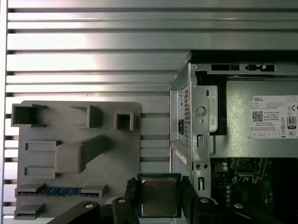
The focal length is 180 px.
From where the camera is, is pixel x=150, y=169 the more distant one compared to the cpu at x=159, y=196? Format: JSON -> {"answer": true}
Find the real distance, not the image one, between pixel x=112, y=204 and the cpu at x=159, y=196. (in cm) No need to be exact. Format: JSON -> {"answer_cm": 5}
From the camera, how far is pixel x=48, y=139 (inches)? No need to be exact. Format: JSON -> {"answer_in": 13}
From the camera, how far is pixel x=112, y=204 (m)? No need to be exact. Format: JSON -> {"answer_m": 0.11}
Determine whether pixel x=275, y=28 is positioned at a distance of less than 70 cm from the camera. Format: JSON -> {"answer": true}
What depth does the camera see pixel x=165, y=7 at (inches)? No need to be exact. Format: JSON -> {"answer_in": 14}
